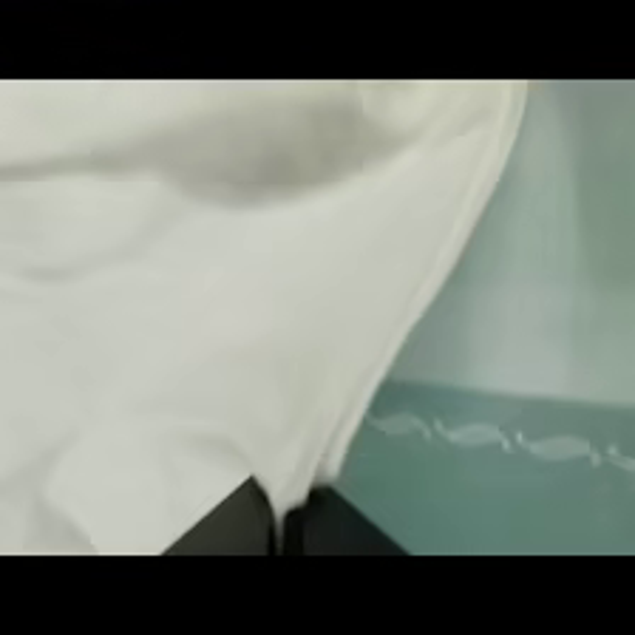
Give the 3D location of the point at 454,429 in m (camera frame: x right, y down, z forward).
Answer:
(0.080, 0.034, 0.291)

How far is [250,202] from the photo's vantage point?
277 millimetres

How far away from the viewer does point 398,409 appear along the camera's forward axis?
30.3 centimetres

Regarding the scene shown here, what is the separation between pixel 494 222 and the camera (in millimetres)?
253

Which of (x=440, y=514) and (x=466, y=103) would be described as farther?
(x=440, y=514)

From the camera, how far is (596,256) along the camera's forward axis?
0.239 metres

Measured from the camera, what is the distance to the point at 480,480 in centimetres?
29.0

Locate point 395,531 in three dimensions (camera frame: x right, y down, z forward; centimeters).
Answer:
(5.8, 8.7, 31.7)

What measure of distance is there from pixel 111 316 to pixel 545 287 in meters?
0.194

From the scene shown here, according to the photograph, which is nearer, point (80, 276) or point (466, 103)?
point (466, 103)

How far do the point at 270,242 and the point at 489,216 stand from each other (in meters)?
0.089

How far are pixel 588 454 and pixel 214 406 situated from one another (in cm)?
15.9

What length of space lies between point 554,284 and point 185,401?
16.6 centimetres

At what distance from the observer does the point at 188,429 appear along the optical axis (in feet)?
0.997

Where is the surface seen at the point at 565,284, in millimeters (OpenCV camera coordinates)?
(110, -26, 248)

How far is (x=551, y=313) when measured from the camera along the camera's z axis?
0.835ft

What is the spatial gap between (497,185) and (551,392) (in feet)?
0.283

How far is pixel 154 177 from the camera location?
288 millimetres

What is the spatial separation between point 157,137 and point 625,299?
0.649 ft

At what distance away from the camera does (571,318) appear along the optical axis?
0.824ft
